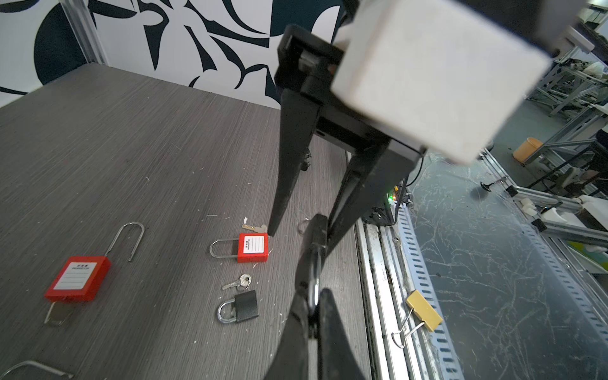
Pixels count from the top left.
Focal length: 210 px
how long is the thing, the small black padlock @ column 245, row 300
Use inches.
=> 2.1 in, roughly.
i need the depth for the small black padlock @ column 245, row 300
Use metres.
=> It's roughly 0.291 m from the lens.
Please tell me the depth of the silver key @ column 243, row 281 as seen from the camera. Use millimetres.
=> The camera is 315 mm from the silver key @ column 243, row 281.
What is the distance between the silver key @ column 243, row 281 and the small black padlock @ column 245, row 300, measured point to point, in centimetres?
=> The distance is about 2.9 cm.
